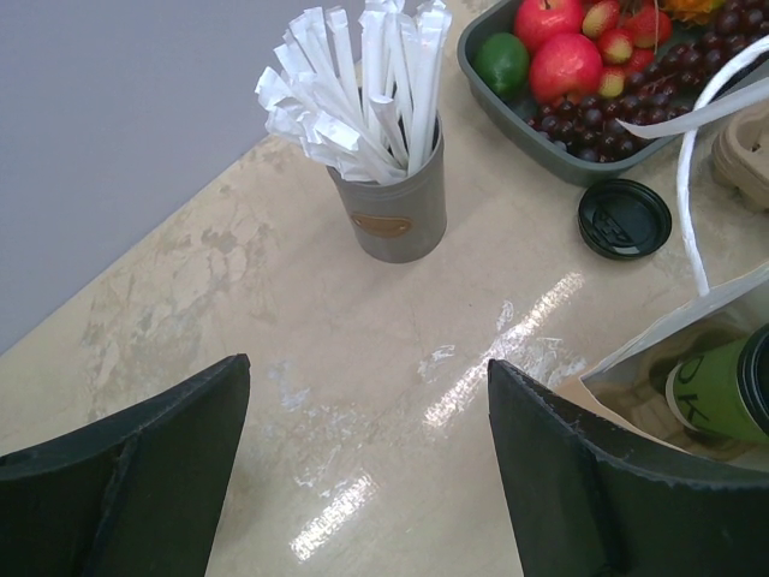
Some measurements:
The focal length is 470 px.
Prompt: Quick check: width of the black lid at [626, 222]? In cm, please.
Response: 9.3 cm

Prompt: Give me the range from the camera to the cup at [399, 219]. In cm, please.
Response: 42.3 cm

Prompt: What distance is there between the cup at [399, 219] and the black lid at [626, 222]? In cm, please.
Response: 24.9 cm

Prompt: How far does the camera sit from the black lid at [626, 222]? In cm, please.
Response: 48.9 cm

